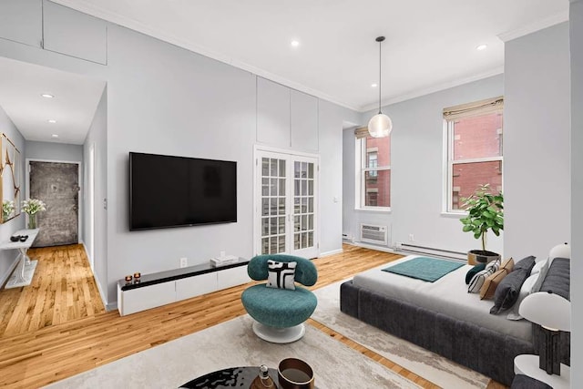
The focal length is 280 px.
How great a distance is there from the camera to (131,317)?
2.87m

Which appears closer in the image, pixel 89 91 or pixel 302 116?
pixel 89 91

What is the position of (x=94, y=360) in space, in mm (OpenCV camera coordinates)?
(-1557, 1309, 2172)

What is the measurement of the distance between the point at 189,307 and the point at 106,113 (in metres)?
2.36

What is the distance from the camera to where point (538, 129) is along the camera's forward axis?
3195mm

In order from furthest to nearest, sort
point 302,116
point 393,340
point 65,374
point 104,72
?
point 302,116 → point 104,72 → point 393,340 → point 65,374

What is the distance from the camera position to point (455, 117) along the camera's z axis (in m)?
4.84

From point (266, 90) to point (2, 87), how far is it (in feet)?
10.5

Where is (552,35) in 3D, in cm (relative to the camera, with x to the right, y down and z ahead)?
(298, -181, 314)

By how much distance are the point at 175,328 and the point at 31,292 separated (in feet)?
7.75

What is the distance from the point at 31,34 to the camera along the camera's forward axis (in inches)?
102

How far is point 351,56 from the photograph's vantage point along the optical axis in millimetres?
3971

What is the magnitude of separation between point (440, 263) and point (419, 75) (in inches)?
125

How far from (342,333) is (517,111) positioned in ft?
10.9

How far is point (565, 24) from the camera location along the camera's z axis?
305 centimetres

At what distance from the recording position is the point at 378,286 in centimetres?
271

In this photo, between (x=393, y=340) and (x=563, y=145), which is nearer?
(x=393, y=340)

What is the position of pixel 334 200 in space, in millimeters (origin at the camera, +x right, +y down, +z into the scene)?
(897, 132, 5703)

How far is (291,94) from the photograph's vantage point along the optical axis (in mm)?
4871

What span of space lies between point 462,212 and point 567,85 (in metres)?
2.36

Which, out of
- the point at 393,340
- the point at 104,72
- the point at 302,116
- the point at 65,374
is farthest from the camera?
the point at 302,116

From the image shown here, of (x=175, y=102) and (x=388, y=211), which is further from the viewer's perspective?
(x=388, y=211)

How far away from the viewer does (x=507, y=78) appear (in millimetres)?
3436
